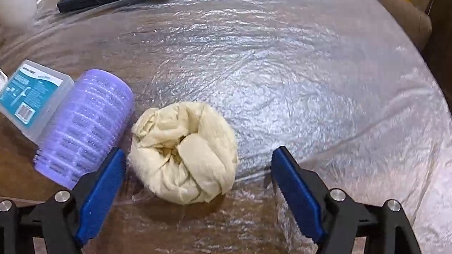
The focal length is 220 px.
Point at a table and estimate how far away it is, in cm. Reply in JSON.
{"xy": [283, 68], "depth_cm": 16.7}
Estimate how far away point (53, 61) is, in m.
0.188
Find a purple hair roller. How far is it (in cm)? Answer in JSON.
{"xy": [89, 122], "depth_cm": 11.1}
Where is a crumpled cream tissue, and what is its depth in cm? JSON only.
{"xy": [186, 159], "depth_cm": 9.9}
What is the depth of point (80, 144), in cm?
10.4
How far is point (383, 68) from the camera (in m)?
0.163
